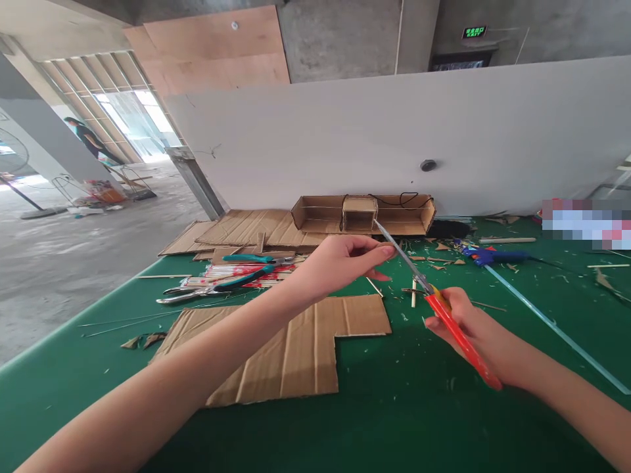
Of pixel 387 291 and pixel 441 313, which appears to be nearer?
pixel 441 313

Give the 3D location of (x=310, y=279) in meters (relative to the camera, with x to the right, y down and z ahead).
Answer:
(-0.004, 0.053, 0.192)

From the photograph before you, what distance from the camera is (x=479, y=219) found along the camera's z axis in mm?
532

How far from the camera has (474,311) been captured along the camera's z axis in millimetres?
207

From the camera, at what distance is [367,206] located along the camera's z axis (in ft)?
1.457

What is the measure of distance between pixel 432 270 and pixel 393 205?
0.680 ft

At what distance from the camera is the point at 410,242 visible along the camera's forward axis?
1.570ft

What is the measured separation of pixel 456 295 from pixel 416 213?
35.1 cm

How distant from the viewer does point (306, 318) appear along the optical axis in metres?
0.312

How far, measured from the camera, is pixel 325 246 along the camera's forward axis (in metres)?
0.212

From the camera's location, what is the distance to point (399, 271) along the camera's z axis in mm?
390

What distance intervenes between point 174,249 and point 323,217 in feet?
1.252

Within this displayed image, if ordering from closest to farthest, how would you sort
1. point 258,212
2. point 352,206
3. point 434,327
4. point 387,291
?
point 434,327 → point 387,291 → point 352,206 → point 258,212

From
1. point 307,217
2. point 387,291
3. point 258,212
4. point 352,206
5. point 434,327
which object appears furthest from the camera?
point 258,212

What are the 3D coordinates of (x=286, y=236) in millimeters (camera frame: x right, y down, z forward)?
(-68, -2, 513)

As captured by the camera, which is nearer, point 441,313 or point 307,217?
point 441,313

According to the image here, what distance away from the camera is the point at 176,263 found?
52.2 cm

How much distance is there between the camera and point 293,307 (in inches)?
7.64

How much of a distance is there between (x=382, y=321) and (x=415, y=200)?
0.337m

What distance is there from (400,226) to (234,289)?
396 mm

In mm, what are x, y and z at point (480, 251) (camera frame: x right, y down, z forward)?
(333, 40, 381)

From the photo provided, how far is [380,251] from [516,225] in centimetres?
54.0

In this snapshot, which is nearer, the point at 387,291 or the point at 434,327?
the point at 434,327
